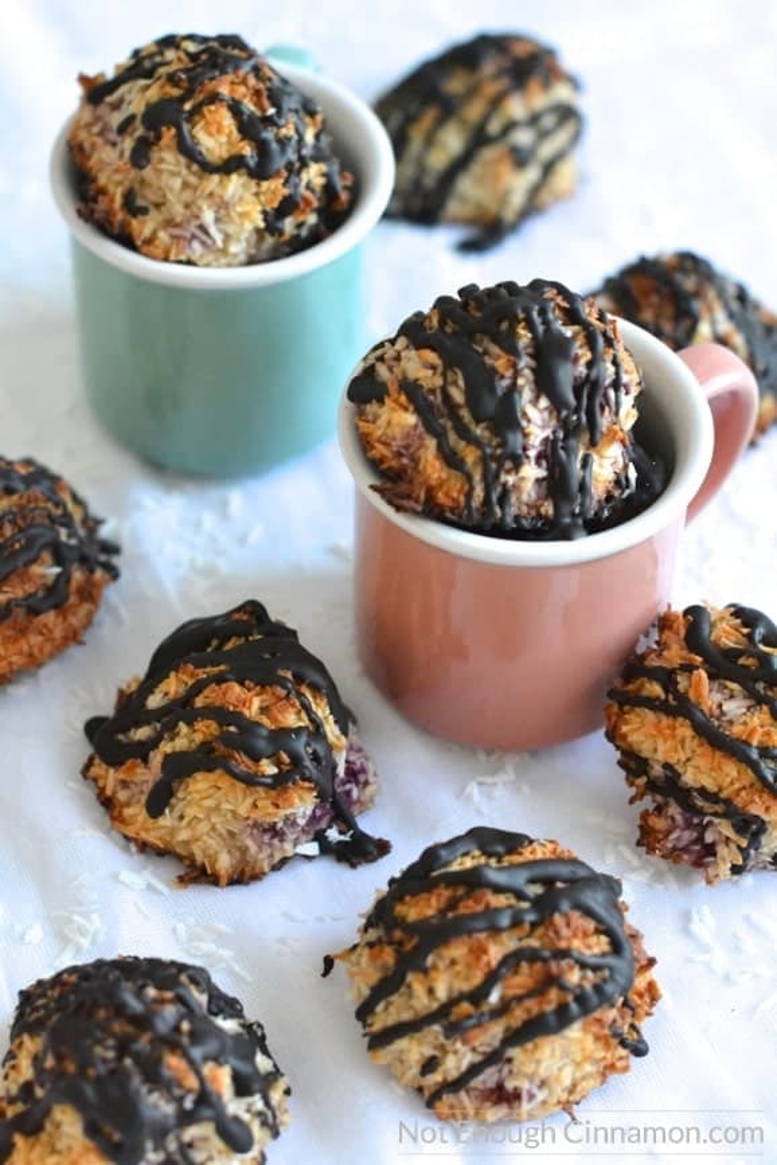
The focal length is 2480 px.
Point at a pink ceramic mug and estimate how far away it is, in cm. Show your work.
Position in the image: (538, 595)
Edges: (393, 700), (756, 390)
Apparent span = √((756 - 393)² + (700 - 390)²) = 477 px
Real span ≈ 8.6 cm
Depth = focal length · real span / apparent span = 2480 · 8.6 / 477 = 44.7 cm
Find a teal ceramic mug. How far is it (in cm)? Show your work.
Position in the image: (229, 325)
Edges: (116, 438), (390, 148)
Apparent span = √((390 - 116)² + (438 - 148)²) = 399 px
Real span ≈ 8.0 cm
Depth = focal length · real span / apparent span = 2480 · 8.0 / 399 = 49.7 cm
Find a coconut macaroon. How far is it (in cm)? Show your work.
Position in the image: (502, 978)
Edges: (343, 952), (647, 1013)
Apparent span = √((647 - 343)² + (1013 - 952)²) = 310 px
Real span ≈ 5.0 cm
Depth = focal length · real span / apparent span = 2480 · 5.0 / 310 = 40.0 cm
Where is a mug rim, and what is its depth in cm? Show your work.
Position in the image: (593, 546)
Edges: (394, 524), (711, 433)
Apparent span = √((711 - 394)² + (524 - 433)²) = 330 px
Real span ≈ 5.8 cm
Depth = focal length · real span / apparent span = 2480 · 5.8 / 330 = 43.6 cm
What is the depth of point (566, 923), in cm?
40.3
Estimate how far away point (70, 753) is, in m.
0.462
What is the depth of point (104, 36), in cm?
62.0
